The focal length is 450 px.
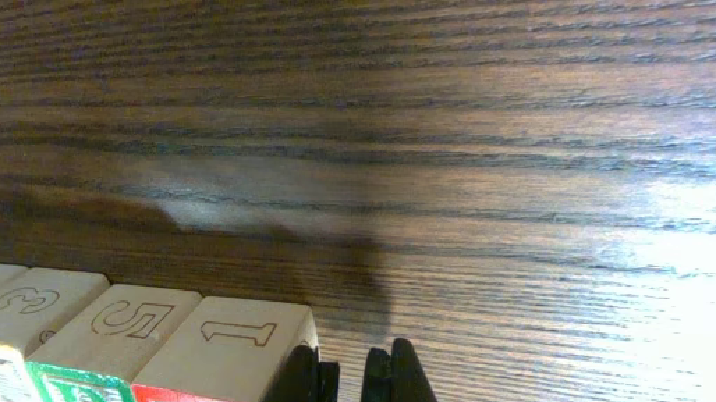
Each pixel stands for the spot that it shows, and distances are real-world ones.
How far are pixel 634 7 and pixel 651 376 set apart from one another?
2.75 inches

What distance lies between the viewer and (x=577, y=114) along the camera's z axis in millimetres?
77

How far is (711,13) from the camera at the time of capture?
6.7 centimetres

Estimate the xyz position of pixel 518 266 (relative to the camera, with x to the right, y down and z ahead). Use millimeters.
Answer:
(31, 13, 90)

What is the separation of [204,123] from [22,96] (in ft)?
0.166

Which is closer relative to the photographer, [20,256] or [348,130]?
[348,130]

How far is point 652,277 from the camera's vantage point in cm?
8.5

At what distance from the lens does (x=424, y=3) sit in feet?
0.246

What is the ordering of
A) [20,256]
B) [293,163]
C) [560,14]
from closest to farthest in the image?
[560,14] < [293,163] < [20,256]

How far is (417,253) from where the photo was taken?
95 mm

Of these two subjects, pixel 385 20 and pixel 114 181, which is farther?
pixel 114 181

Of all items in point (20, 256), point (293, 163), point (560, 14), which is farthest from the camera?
point (20, 256)

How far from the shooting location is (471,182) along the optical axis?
0.281ft

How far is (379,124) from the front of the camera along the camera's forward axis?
8.5 centimetres

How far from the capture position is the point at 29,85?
0.101 metres

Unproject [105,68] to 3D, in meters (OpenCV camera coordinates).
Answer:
(-0.055, -0.029, 0.094)

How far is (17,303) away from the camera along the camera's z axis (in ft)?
0.369

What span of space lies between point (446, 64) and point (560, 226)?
0.036 m

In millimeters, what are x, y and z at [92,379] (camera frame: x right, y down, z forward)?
(-57, 38, 92)

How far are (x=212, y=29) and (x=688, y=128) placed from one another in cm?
8.3

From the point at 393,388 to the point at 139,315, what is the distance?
71 mm

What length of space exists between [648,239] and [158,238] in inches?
4.15
